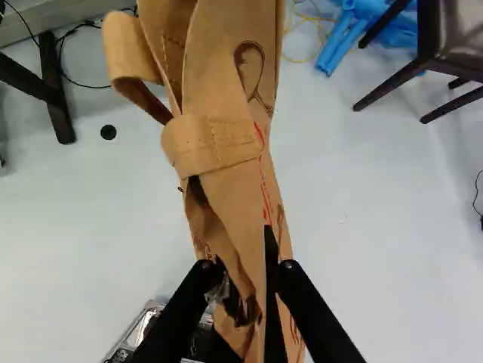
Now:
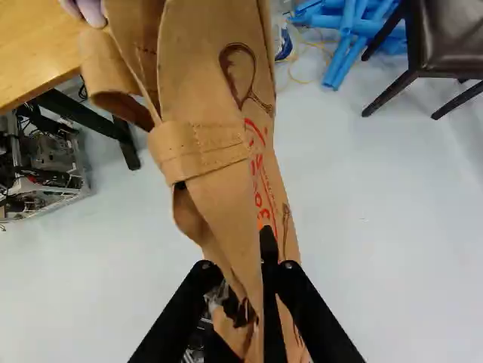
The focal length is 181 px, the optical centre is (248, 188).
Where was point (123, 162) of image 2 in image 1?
[51, 132]
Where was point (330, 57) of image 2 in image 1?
[325, 37]
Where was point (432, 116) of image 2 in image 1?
[422, 119]
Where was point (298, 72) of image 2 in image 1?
[290, 48]
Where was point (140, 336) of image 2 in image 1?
[71, 357]
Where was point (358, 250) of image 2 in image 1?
[336, 257]
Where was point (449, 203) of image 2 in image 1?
[427, 211]
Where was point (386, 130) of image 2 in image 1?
[376, 129]
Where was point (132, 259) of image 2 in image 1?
[60, 261]
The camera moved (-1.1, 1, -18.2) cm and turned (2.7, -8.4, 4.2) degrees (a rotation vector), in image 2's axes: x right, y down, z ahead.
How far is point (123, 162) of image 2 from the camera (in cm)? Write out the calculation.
Same point in image 1: (51, 132)
Lens distortion: too large to triangulate
Depth ≈ 116.1 cm
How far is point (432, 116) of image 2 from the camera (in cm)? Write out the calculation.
Same point in image 1: (422, 119)
Lens distortion: too large to triangulate
Depth ≈ 106.0 cm
